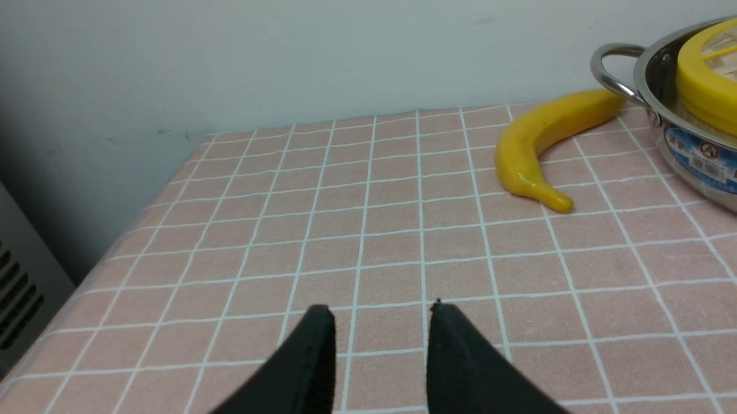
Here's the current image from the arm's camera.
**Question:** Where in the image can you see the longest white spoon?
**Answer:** Not found

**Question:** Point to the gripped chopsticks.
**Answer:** Not in the image

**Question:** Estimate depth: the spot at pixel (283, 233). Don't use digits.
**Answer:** Forty-one centimetres

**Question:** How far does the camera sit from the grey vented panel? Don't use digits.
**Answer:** Fifty-four centimetres

